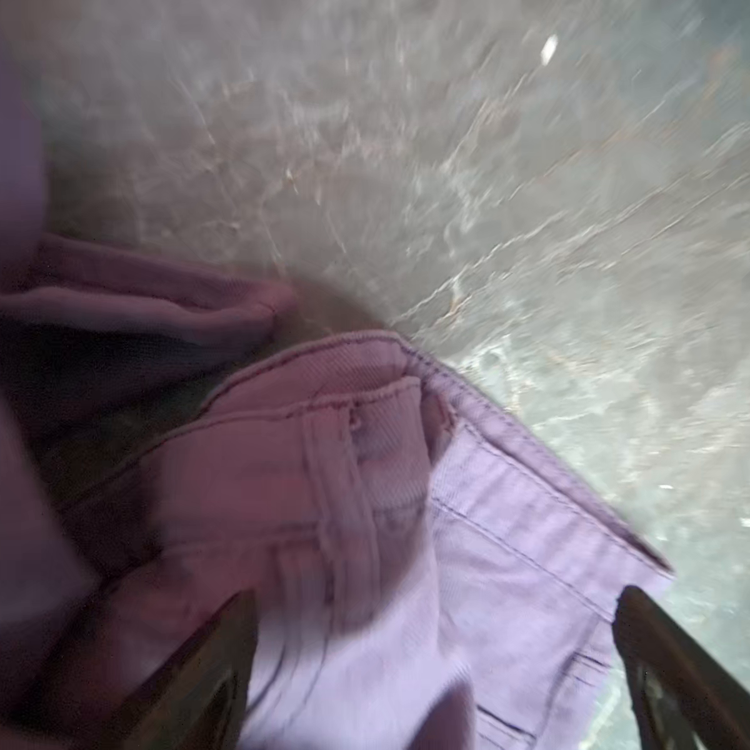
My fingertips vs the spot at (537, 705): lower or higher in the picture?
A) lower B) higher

B)

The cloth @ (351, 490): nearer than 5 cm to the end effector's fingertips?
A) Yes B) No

A)

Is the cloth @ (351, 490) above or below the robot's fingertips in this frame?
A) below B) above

B)

